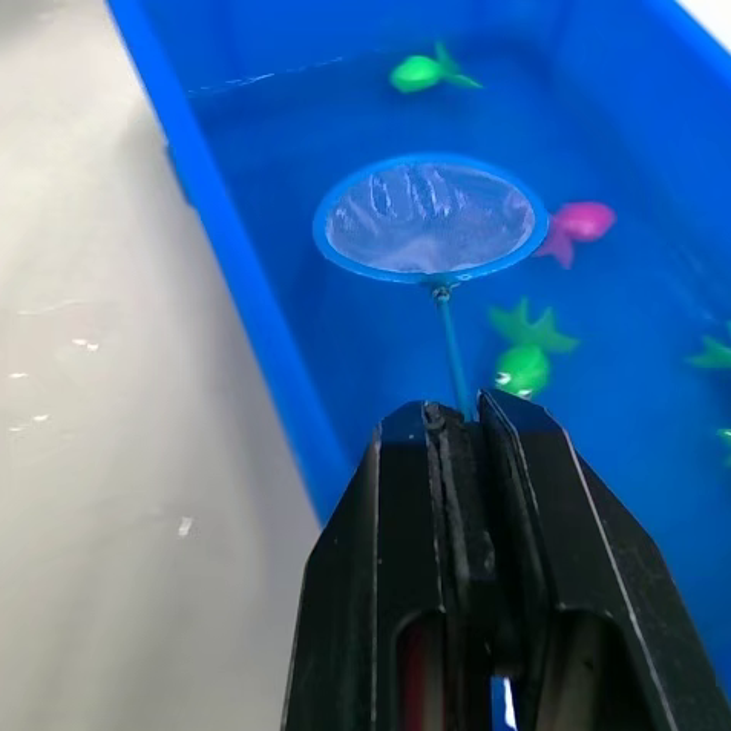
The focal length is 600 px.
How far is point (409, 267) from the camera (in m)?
0.183
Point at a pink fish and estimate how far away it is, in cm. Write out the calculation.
Location: (583, 221)
Opposite edges: (555, 214), (582, 241)
Apparent size = √((582 − 555)² + (241 − 214)²) = 38 px
True size ≈ 1.5 cm
Depth = focal length × true size / apparent size = 600 × 1.5 / 38 = 23.7 cm
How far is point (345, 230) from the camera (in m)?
0.188
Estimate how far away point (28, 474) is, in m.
0.205
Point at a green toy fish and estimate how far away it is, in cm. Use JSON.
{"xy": [419, 72], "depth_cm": 25.7}
